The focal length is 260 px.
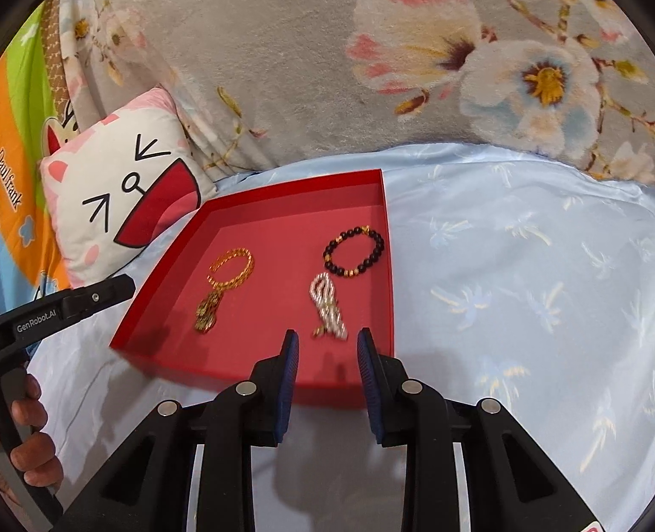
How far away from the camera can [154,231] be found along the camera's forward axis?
15.43 inches

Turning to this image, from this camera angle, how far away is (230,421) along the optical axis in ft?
0.20

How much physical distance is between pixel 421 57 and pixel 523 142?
7.32 inches

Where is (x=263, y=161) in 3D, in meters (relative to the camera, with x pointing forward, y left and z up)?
(0.456, 0.120, 0.196)

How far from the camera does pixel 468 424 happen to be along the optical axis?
63 mm

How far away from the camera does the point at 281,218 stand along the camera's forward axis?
33.9 centimetres

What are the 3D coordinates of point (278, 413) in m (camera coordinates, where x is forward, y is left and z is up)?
(0.071, 0.015, -0.045)

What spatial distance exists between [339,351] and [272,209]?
0.712 feet

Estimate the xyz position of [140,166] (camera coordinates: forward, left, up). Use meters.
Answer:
(0.353, 0.326, 0.176)

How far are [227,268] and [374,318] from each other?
180 mm

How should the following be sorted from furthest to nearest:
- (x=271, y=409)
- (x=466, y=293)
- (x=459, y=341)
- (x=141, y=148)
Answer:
(x=141, y=148), (x=466, y=293), (x=459, y=341), (x=271, y=409)

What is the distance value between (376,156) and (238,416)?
1.185 ft

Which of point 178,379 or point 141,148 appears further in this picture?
point 141,148

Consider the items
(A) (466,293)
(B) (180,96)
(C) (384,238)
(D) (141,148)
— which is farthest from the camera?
(B) (180,96)

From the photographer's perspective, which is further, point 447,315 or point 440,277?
point 440,277

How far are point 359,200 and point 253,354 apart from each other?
0.692ft

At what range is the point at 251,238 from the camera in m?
0.32

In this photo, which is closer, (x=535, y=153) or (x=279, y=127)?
(x=535, y=153)

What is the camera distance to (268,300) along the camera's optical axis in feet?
0.79

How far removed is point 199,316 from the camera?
0.768 ft

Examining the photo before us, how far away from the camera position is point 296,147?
0.41 metres

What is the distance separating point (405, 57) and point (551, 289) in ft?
1.00

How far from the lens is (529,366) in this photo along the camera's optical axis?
0.14 m
